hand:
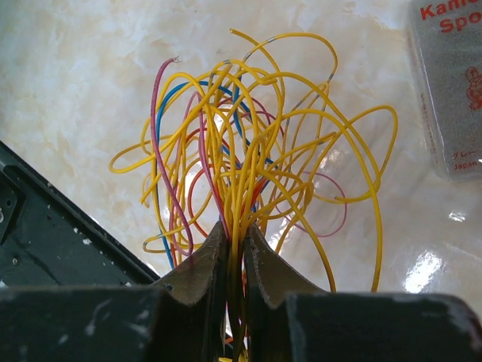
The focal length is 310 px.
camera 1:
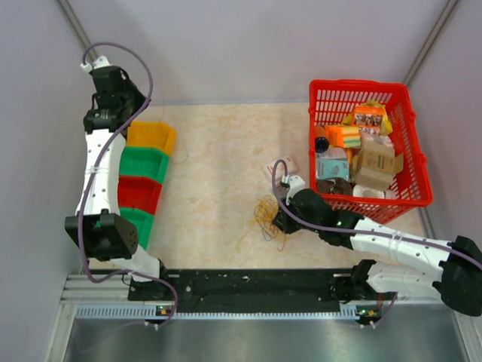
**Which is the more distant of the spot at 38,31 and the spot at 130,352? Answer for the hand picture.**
the spot at 38,31

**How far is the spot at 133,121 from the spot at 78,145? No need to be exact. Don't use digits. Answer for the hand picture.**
seven centimetres

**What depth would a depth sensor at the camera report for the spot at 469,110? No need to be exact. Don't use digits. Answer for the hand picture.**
seventeen centimetres

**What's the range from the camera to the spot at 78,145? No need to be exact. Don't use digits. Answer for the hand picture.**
thirty-two centimetres

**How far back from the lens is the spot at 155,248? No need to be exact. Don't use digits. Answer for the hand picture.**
twenty-eight centimetres

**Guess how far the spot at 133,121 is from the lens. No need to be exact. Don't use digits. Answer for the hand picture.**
twenty-nine centimetres

